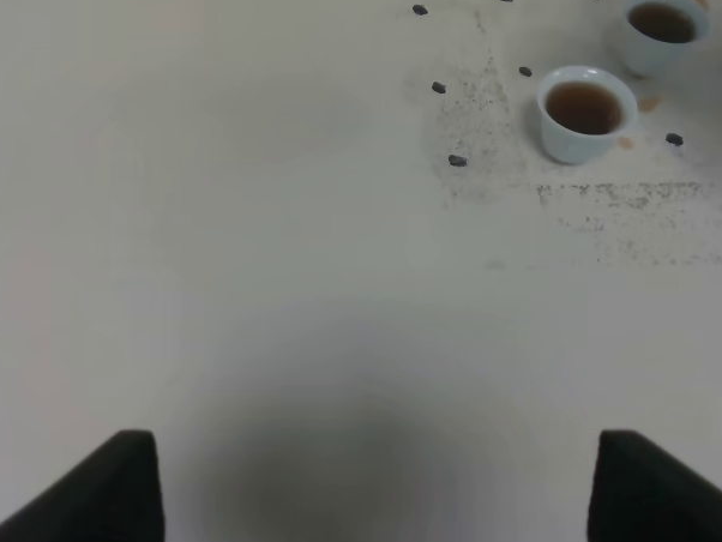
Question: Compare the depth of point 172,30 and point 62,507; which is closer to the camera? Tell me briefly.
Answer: Looks like point 62,507.

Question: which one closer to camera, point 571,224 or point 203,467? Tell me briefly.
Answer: Point 203,467 is closer.

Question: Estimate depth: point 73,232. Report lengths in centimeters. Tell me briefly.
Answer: It's about 38.2 cm away.

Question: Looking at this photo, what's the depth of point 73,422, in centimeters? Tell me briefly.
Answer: Roughly 32.3 cm.

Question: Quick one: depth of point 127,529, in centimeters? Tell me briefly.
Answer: I'd say 8.7 cm.

